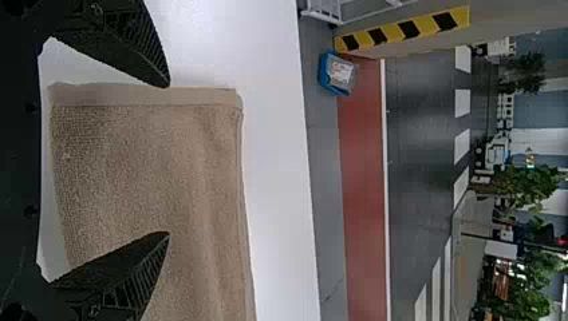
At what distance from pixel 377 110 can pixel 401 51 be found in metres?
0.607

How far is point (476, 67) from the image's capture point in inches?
297.40

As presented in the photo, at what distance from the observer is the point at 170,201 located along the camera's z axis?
0.256 metres

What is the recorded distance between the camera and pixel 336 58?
1859mm

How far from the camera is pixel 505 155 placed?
7808 millimetres

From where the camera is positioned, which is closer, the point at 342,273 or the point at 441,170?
the point at 342,273

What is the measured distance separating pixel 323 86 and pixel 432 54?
3.084 metres

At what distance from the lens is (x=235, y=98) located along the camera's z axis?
30.2 cm

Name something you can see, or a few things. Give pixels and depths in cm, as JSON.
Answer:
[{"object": "smooth hem", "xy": [144, 95], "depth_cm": 23.4}]

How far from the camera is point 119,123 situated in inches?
8.71

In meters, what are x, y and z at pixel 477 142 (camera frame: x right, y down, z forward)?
(5.547, -0.484, 8.252)

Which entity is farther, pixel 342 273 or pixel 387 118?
pixel 387 118

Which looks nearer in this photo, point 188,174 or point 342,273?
point 188,174

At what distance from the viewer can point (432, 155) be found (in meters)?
4.341

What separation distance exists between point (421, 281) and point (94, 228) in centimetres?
476.2

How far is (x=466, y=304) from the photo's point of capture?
23.512ft

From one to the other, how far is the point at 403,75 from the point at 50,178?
3517 millimetres

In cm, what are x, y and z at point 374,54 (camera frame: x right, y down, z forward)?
(72.5, -84.6, 232.1)
